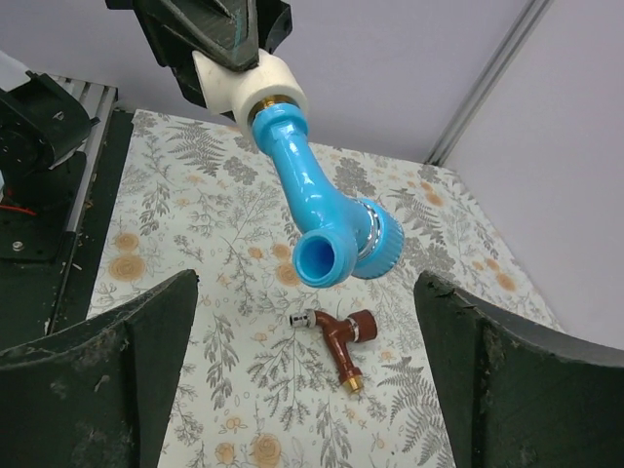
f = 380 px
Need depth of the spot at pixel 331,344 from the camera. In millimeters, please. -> 445 mm
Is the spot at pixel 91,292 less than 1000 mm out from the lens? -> Yes
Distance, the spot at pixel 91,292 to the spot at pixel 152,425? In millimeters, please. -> 365 mm
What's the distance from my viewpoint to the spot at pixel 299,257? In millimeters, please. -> 133 mm
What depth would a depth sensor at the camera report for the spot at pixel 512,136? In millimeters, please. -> 764 mm
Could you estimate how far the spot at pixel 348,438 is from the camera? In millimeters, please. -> 394 mm
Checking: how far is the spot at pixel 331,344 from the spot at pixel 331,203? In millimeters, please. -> 329 mm
